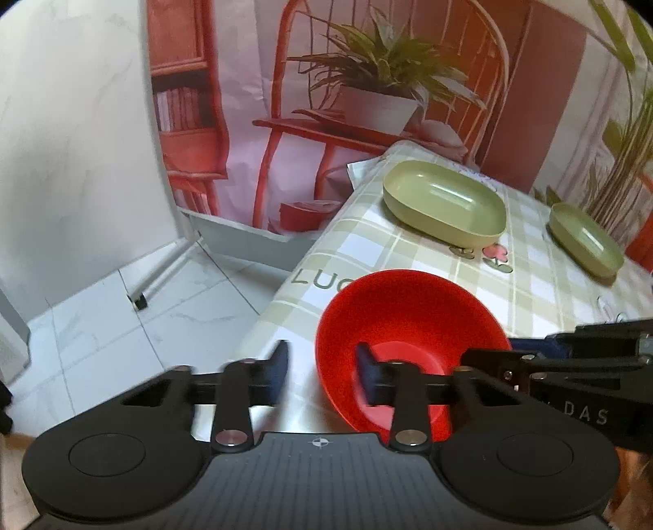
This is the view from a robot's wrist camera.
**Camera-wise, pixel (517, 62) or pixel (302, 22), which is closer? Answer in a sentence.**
That's pixel (517, 62).

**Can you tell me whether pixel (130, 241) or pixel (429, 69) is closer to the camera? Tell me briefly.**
Pixel (429, 69), it seems.

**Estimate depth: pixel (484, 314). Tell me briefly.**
Close to 174 millimeters.

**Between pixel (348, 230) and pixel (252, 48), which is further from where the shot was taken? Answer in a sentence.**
Pixel (252, 48) is the more distant one.

